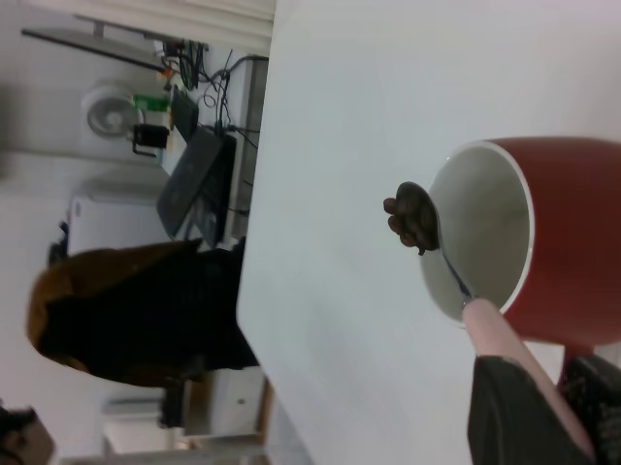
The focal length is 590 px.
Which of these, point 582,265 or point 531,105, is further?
point 531,105

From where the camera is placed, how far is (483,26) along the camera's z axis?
15.27 inches

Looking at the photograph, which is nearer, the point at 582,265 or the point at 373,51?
the point at 582,265

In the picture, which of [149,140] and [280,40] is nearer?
[280,40]

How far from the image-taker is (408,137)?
47.1 centimetres

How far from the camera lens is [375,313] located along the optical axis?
504 millimetres

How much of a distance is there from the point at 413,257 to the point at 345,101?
205 millimetres

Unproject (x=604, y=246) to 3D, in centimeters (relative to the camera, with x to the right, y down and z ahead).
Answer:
(11.2, 0.3, 22.3)

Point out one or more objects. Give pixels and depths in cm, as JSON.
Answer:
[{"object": "red cup", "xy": [572, 241], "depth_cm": 21.7}]

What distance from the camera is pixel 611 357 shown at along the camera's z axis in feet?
0.929

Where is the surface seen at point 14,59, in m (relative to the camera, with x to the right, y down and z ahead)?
(-1.346, -0.830, 2.754)

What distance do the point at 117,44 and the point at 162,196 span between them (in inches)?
20.96

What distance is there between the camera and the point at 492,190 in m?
0.264

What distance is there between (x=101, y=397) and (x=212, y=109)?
246.9cm

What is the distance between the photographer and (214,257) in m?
2.313

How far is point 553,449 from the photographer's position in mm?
88

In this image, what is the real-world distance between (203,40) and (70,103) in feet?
7.544

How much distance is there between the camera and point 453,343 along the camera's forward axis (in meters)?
0.400
